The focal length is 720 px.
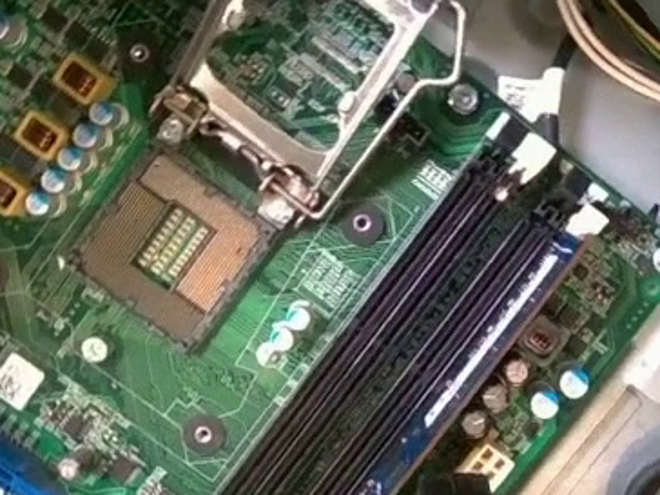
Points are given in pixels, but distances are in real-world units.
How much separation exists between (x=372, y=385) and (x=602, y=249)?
74mm

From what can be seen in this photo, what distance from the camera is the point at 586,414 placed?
20.4 cm

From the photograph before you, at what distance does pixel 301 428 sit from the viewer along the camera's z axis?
0.642 ft

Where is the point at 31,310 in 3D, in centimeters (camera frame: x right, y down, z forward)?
(-8.2, 1.8, 20.6)

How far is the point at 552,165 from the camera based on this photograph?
18.7cm

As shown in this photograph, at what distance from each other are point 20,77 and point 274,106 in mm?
68

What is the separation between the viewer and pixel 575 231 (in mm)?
173

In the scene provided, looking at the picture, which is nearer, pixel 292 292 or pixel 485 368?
pixel 485 368

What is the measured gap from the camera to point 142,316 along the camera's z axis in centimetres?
20.1

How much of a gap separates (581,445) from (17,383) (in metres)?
0.164

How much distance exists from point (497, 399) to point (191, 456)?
8.8 cm

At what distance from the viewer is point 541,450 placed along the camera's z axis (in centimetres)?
20.5

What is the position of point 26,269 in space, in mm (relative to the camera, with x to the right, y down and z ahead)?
(-83, 6, 206)

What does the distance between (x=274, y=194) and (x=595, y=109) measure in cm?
9.3

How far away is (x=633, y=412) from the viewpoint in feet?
0.679

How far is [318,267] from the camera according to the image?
19.9cm

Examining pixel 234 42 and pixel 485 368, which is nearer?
pixel 485 368

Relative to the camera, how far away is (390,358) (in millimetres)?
193

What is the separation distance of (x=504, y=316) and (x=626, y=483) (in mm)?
79

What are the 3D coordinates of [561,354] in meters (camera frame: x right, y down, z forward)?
(0.064, 0.030, 0.193)
